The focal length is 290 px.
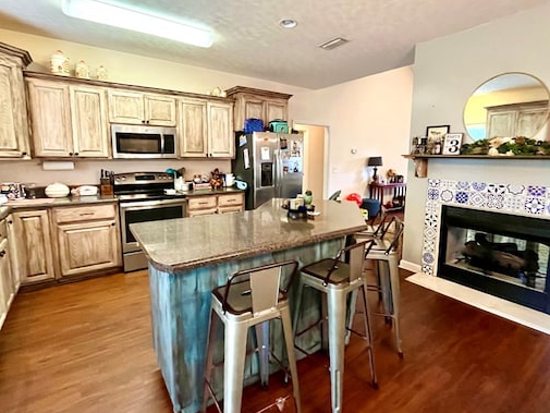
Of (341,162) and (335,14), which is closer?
(335,14)

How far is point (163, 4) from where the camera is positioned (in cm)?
248

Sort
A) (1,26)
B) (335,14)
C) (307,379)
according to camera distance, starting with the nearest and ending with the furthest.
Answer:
1. (307,379)
2. (335,14)
3. (1,26)

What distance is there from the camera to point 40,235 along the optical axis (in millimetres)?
3114

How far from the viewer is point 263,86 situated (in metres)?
5.04

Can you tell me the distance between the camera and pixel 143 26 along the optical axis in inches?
109

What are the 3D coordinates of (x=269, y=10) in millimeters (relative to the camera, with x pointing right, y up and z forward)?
(-44, 1766, 2513)

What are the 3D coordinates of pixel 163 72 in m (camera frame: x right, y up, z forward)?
(-1.56, 1.91, 4.09)

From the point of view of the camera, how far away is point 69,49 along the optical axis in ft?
11.4

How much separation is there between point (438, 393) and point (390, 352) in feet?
1.33

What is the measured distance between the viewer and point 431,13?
246 cm

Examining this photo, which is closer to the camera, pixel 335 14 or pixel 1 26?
pixel 335 14

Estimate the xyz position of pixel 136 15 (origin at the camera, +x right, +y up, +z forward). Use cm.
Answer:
(-128, 178, 267)

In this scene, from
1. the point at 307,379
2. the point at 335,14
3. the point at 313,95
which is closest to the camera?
the point at 307,379

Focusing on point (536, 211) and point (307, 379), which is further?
point (536, 211)

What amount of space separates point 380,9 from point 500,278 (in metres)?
2.87

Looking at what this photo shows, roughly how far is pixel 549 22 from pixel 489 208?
5.58 ft

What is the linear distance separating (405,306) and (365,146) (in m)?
5.04

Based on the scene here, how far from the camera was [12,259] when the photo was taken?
2883 mm

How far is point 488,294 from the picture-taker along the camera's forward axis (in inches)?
116

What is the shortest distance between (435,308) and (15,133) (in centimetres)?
446

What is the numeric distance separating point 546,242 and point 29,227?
4929 mm

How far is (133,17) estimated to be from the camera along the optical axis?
2.68 meters
